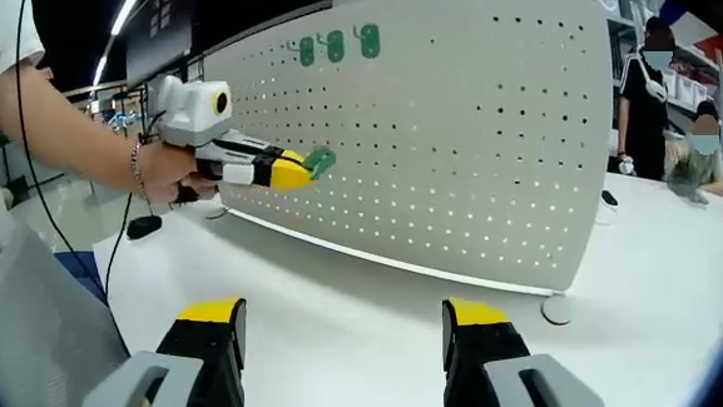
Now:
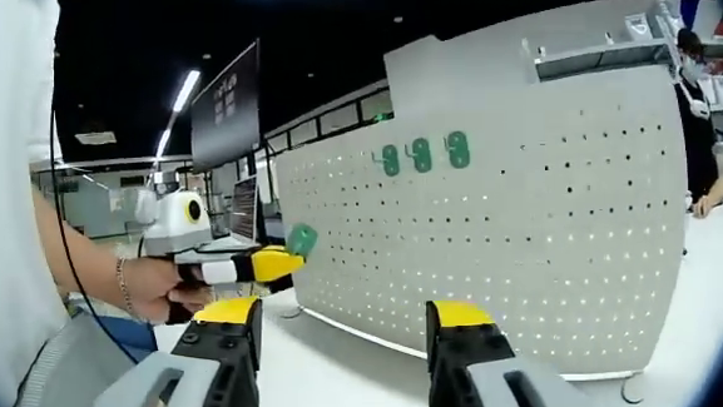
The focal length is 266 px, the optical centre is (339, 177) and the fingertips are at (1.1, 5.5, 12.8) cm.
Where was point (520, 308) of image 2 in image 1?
[445, 220]
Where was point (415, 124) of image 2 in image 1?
[348, 17]
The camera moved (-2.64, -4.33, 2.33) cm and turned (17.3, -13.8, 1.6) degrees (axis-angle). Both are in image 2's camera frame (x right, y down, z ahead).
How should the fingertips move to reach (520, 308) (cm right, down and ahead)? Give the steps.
Match in image 1: (445, 220)
Lens distortion: too large to triangulate
Estimated depth ≈ 23.5 cm
Right of the camera ≈ 21.8 cm
Down from the camera ≈ 15.8 cm
From the fingertips = (right, down, depth) − fingertips = (21.8, 15.8, 23.5) − (1.1, 5.5, 12.8) = (20.7, 10.3, 10.7) cm
Would closing now pinch that exact spot? no
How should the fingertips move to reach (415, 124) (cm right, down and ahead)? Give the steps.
Match in image 1: (348, 17)
Lens distortion: too large to triangulate
Estimated depth ≈ 33.4 cm
Right of the camera ≈ 10.0 cm
Down from the camera ≈ -6.9 cm
From the fingertips = (right, down, depth) − fingertips = (10.0, -6.9, 33.4) − (1.1, 5.5, 12.8) = (8.9, -12.4, 20.6) cm
Would closing now pinch that exact spot? no
